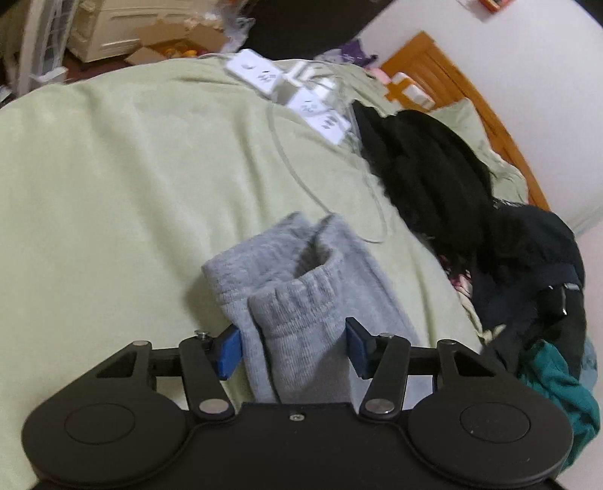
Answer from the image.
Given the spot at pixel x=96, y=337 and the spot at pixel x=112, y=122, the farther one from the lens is the spot at pixel x=112, y=122.
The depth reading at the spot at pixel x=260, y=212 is 26 centimeters.
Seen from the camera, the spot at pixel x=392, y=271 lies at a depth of 36 centimeters.
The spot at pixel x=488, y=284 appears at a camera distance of 55 centimeters.
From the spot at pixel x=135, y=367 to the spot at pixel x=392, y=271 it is 34 centimeters.
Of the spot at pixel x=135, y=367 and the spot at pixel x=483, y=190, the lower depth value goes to the spot at pixel x=135, y=367.
